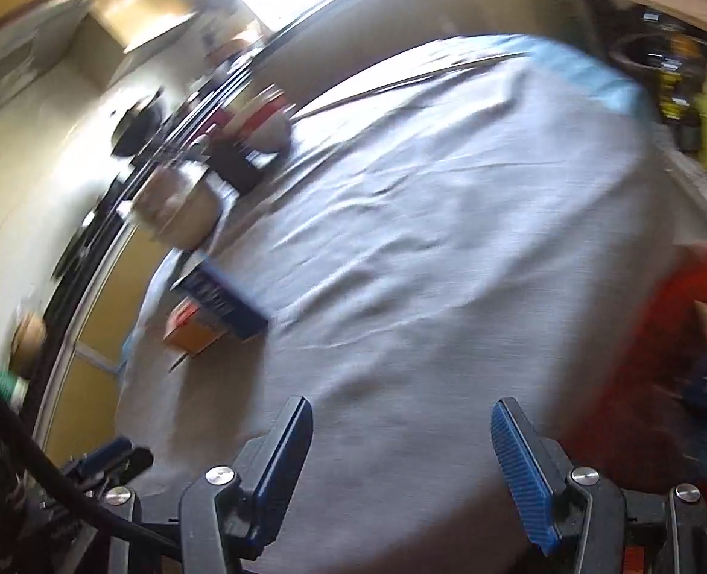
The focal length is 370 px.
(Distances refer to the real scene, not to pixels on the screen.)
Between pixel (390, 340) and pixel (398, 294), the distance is 4 cm.
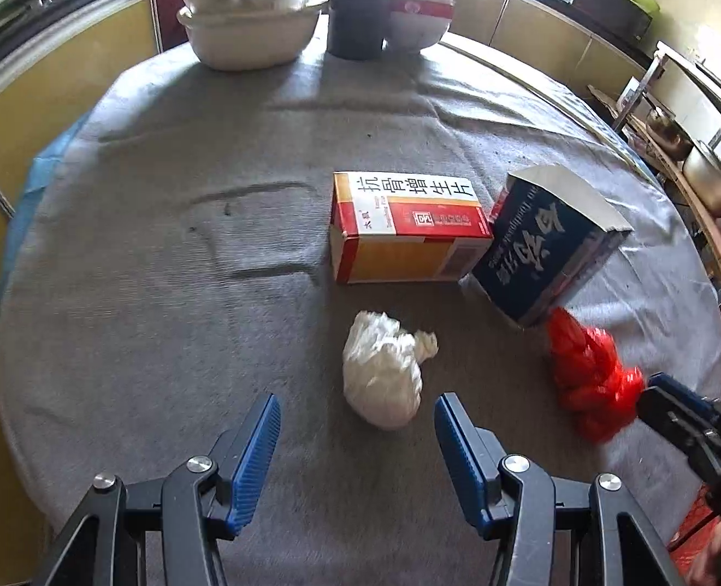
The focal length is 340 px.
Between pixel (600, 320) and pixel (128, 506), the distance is 29 cm.
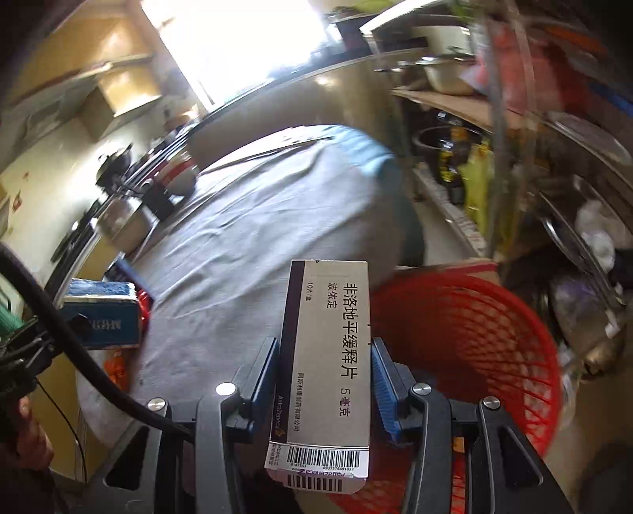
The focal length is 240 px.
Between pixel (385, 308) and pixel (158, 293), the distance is 34 cm.
